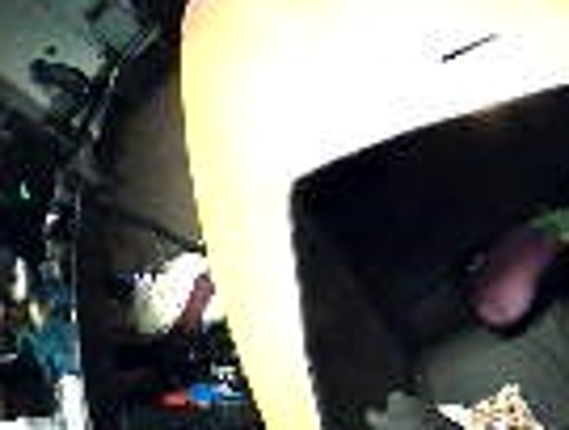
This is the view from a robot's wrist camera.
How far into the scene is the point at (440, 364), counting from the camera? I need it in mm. 350 mm
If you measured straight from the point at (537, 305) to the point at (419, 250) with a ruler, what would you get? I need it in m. 0.196 m
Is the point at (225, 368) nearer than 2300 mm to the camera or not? yep
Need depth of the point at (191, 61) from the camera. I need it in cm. 127.6 cm
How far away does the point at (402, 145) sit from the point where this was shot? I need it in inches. 8.4 in
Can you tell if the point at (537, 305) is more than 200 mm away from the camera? yep
